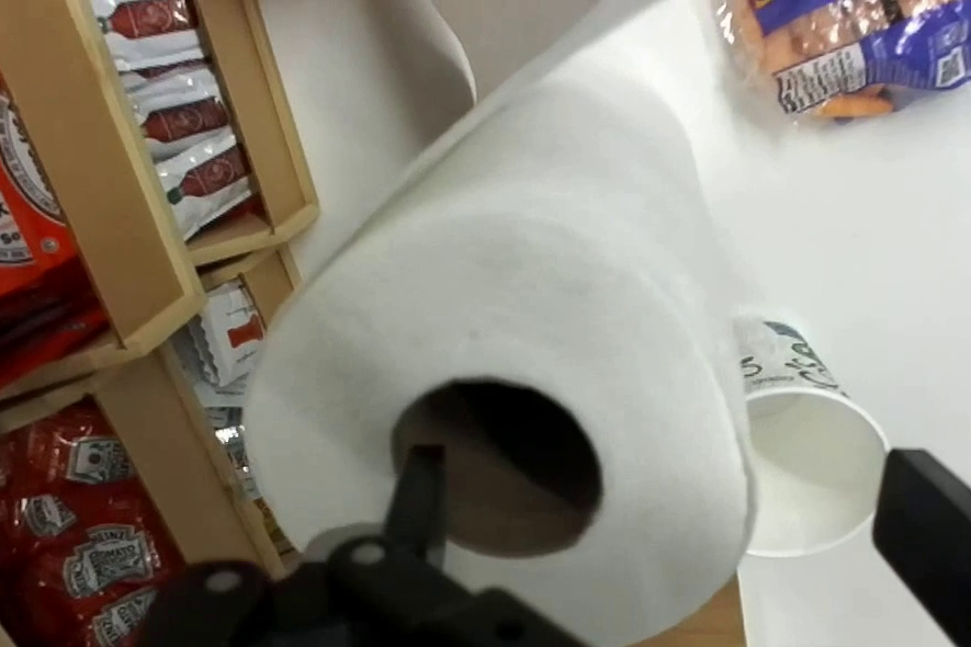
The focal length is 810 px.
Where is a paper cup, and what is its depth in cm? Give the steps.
Location: (815, 436)
Edge pixels: (808, 344), (821, 550)
Size in pixels = √((821 - 808)² + (550 - 344)²) = 206 px
Real size ≈ 9.6 cm
Distance = focal length · real size / size in pixels = 810 · 9.6 / 206 = 37.7 cm
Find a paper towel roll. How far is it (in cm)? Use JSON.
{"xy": [523, 286], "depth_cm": 14.3}
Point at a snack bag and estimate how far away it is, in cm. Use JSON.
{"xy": [849, 53], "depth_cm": 33.2}
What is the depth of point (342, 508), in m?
0.171
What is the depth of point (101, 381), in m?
0.297
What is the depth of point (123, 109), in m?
0.289
